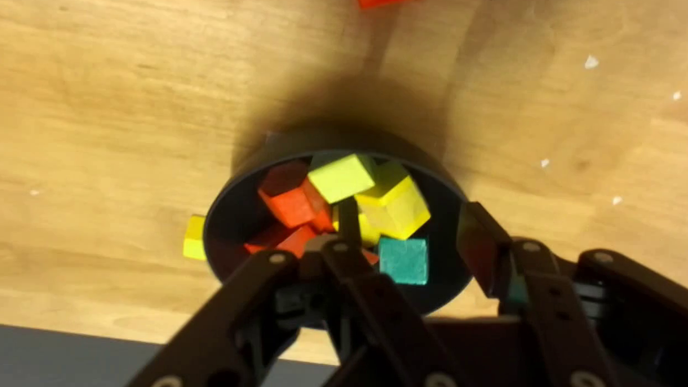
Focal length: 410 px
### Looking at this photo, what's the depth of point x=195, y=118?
about 26.2 cm

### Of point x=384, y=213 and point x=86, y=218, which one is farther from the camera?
point x=86, y=218

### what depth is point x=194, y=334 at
about 8.7 cm

